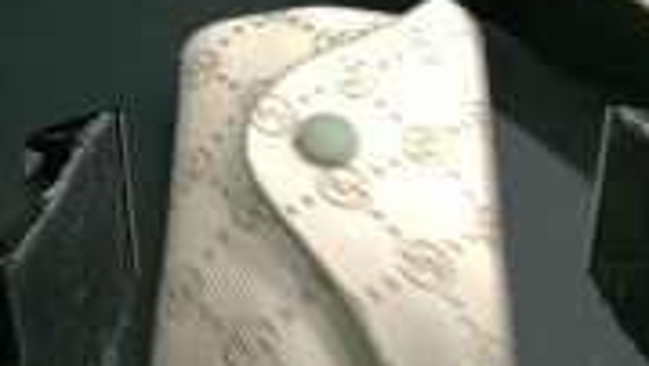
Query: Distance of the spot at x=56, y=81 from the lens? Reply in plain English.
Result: From where the picture was taken, the spot at x=56, y=81 is about 180 mm away.
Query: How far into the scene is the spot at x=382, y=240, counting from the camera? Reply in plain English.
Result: From the lens, the spot at x=382, y=240 is about 126 mm away.
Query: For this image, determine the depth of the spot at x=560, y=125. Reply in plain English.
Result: By my estimate, the spot at x=560, y=125 is 181 mm from the camera.
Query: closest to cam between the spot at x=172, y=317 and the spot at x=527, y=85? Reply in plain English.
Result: The nearer to the camera, of the spot at x=172, y=317 and the spot at x=527, y=85, is the spot at x=172, y=317.
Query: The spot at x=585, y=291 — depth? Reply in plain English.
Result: The depth of the spot at x=585, y=291 is 160 mm.
